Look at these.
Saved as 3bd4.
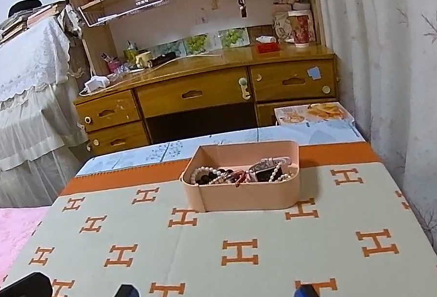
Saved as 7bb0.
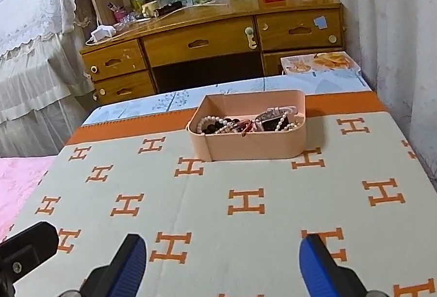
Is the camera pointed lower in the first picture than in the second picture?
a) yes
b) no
b) no
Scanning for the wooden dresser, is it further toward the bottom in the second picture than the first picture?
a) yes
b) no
b) no
